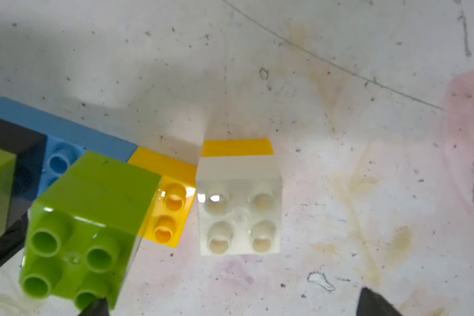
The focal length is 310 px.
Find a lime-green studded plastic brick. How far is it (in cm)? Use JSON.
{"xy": [90, 214], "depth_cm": 9.4}
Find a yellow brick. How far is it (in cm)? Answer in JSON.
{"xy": [217, 148], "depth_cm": 13.8}
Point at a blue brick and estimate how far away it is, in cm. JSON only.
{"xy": [72, 138], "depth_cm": 12.6}
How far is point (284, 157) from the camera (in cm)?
15.0
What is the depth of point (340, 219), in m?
0.162
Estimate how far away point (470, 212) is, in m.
0.163
